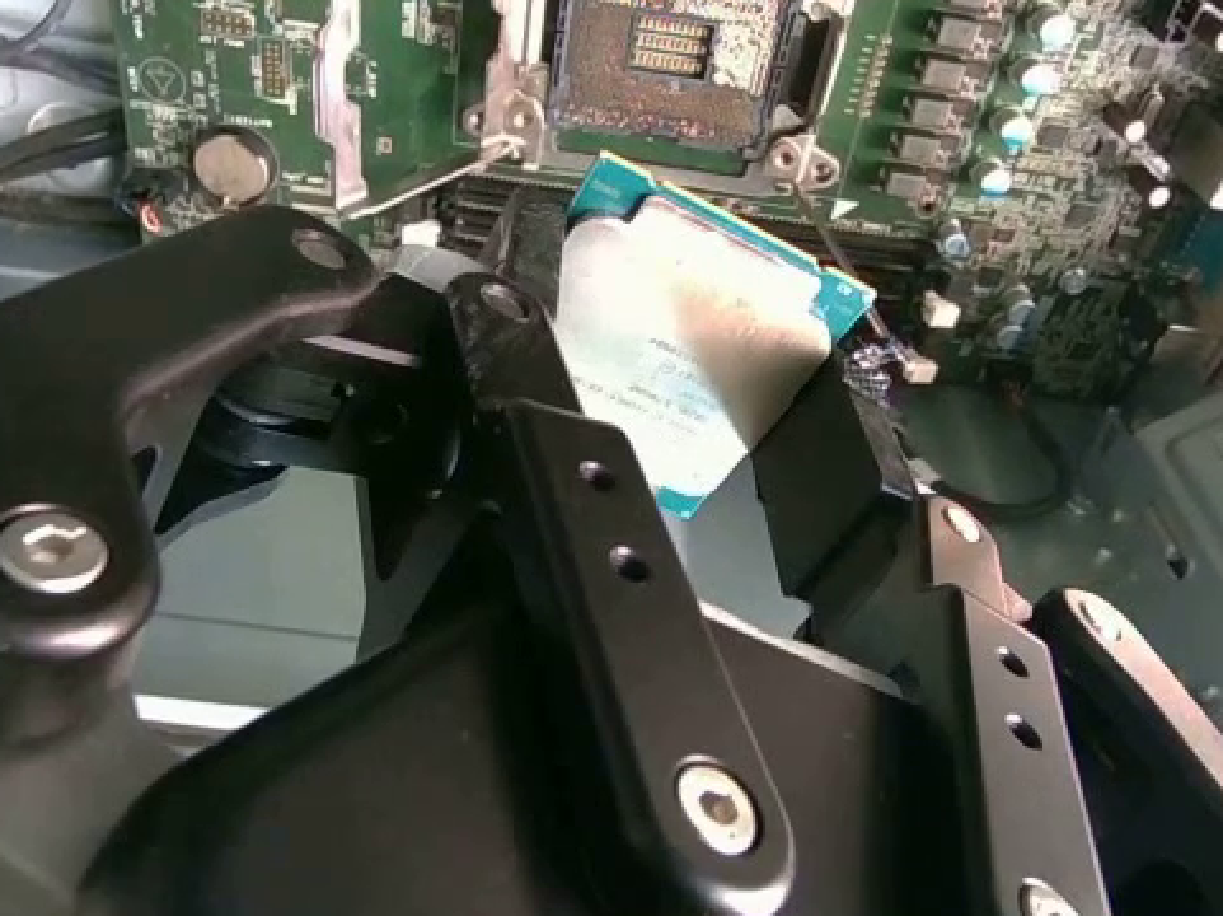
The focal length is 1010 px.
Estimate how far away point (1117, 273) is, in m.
0.29
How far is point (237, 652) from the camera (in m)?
0.33
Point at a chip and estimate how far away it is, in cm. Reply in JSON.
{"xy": [675, 29], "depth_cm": 25.1}
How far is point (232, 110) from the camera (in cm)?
27.1
